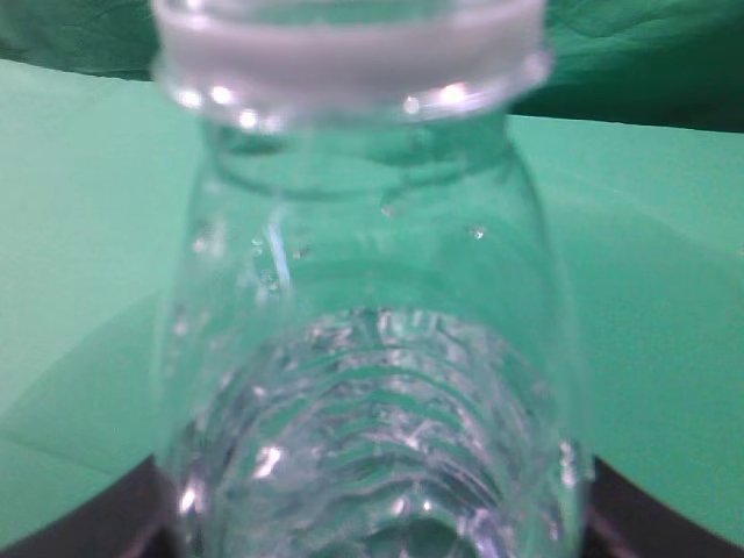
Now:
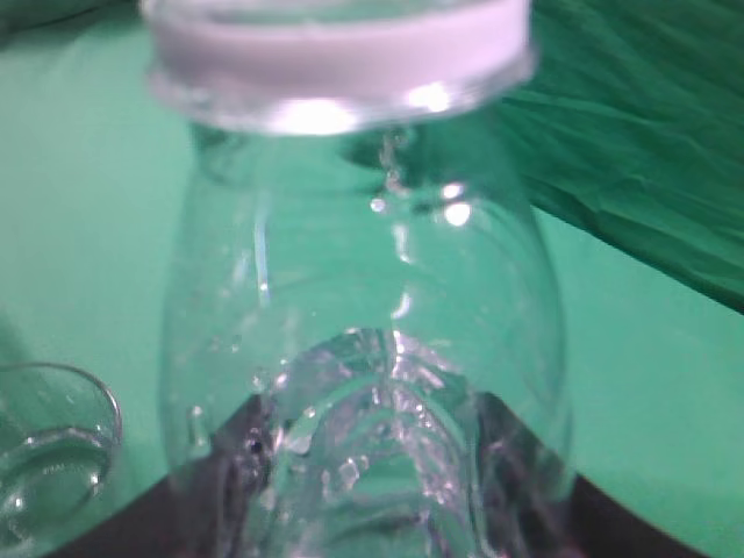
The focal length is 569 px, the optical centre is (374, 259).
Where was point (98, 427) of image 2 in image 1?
out of view
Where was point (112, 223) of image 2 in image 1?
out of view
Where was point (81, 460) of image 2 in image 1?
out of view
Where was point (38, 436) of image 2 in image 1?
out of view
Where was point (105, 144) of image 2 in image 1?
out of view
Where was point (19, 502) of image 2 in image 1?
out of view
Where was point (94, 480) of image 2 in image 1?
out of view
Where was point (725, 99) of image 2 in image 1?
out of view
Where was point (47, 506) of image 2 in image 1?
out of view
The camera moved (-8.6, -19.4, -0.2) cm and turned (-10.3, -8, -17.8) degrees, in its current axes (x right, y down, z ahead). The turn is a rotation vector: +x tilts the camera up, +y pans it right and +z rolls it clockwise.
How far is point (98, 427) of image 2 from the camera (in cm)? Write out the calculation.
Same point in image 1: out of view, so can't triangulate
Depth by eye ≈ 30.3 cm
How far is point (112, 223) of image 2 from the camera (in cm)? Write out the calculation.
Same point in image 1: out of view, so can't triangulate
Depth by eye ≈ 41.9 cm
